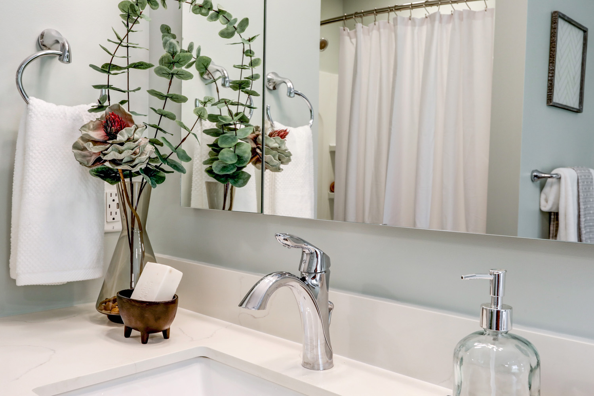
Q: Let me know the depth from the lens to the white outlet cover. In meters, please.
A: Maybe 1.44 meters.
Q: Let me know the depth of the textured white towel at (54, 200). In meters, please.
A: Maybe 1.28 meters.
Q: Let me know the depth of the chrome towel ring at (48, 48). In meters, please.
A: Maybe 1.33 meters.
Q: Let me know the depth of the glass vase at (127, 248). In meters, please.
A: Maybe 1.31 meters.
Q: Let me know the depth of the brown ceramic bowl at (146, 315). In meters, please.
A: Maybe 1.17 meters.
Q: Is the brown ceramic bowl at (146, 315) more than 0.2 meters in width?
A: no
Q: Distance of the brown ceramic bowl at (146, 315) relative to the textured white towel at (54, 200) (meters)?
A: About 0.30 meters apart.
